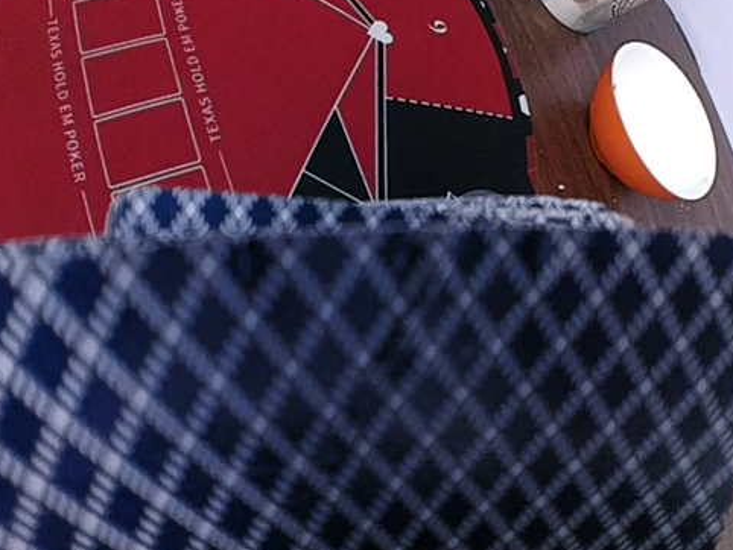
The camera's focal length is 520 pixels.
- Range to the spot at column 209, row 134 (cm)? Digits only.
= 23.5
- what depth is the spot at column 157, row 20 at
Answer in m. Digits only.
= 0.232
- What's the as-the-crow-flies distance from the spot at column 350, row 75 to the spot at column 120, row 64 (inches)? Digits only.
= 4.8
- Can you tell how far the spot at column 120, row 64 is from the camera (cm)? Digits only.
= 22.2
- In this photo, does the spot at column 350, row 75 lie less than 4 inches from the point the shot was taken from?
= No
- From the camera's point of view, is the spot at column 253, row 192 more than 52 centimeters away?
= No
